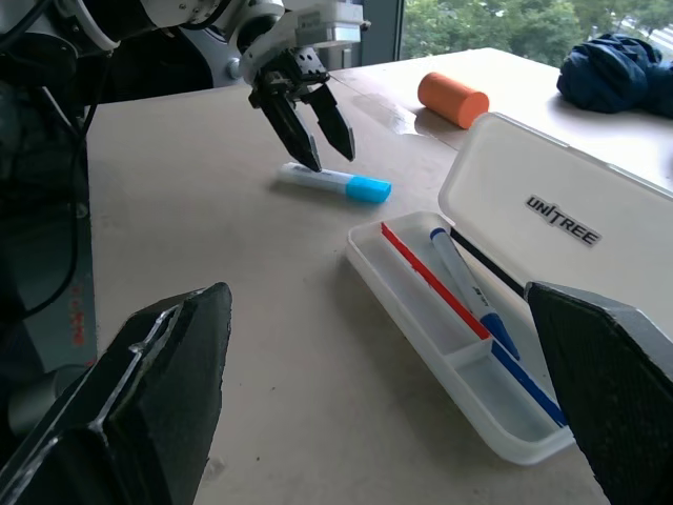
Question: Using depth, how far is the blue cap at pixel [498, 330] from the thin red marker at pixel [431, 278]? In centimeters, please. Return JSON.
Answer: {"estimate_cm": 5.7}

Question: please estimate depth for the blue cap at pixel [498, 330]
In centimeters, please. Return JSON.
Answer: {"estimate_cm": 25.7}

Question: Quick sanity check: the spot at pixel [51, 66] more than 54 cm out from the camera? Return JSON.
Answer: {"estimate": false}

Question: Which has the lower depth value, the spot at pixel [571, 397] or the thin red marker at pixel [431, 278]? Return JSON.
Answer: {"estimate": "spot at pixel [571, 397]"}

